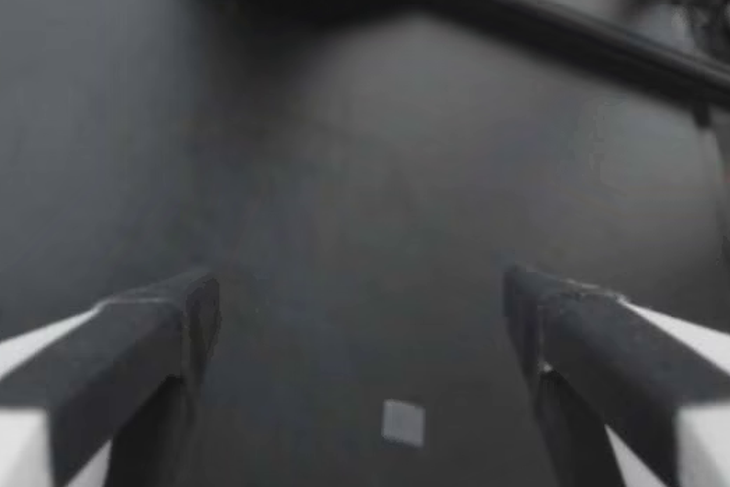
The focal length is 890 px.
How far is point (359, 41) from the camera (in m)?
0.545
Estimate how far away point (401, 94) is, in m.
0.529
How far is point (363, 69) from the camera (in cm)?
53.0
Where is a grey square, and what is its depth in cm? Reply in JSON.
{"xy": [404, 420], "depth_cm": 39.2}
